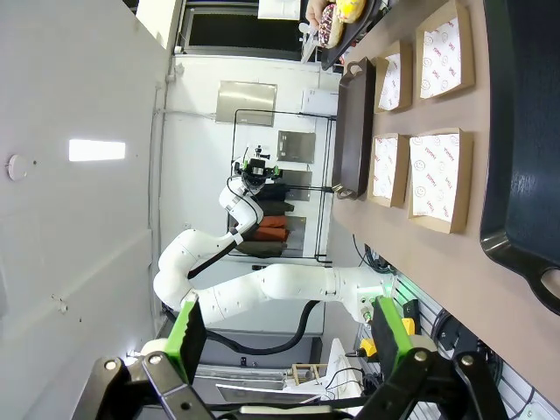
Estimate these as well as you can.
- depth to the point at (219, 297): 36.8 in
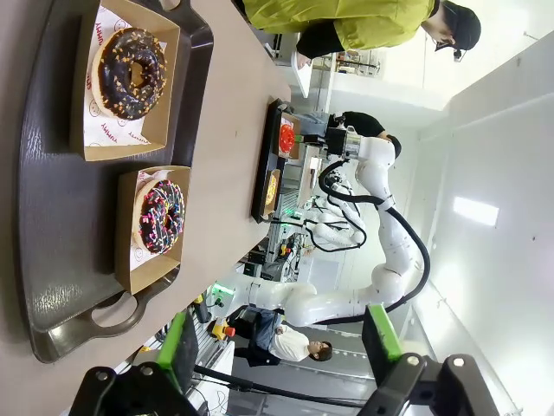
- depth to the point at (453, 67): 162.0 in
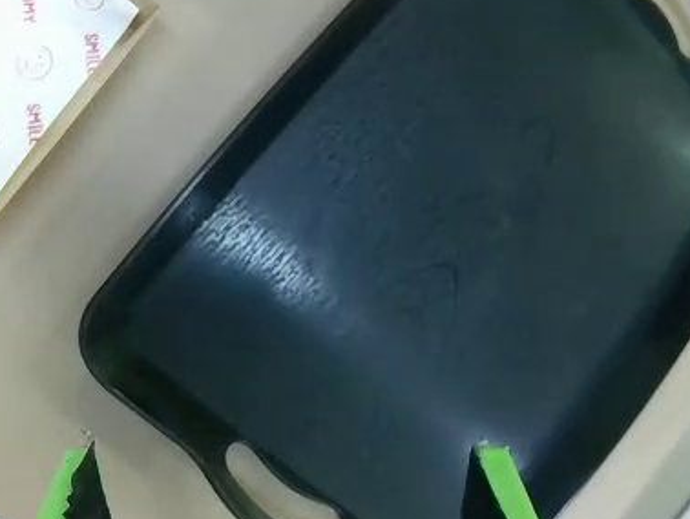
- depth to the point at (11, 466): 12.1 in
